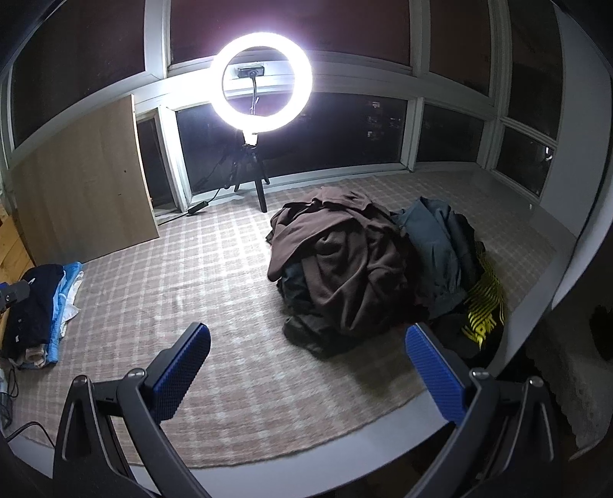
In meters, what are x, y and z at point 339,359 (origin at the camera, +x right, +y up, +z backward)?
(0.047, -0.151, -0.312)

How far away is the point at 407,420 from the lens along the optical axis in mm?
231

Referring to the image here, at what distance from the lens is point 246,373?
295mm

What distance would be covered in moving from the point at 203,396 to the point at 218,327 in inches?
4.80

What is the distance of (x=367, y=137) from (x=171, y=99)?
2.262ft

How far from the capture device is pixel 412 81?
0.641 meters

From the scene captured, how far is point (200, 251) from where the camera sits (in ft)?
1.656

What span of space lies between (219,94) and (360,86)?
1.471 feet

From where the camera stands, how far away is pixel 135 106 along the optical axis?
40.1 cm

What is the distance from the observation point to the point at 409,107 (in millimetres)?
761

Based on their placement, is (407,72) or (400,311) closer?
(400,311)

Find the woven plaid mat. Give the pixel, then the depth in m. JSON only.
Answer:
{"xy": [172, 276], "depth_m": 0.442}

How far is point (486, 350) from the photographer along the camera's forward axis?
0.270 metres

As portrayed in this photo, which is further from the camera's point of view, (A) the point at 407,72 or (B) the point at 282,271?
(A) the point at 407,72

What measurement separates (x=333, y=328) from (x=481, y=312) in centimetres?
26.8

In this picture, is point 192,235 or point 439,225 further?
point 192,235

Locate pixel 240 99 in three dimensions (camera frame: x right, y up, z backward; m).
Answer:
(-0.172, 0.401, -0.499)

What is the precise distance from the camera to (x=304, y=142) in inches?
28.77
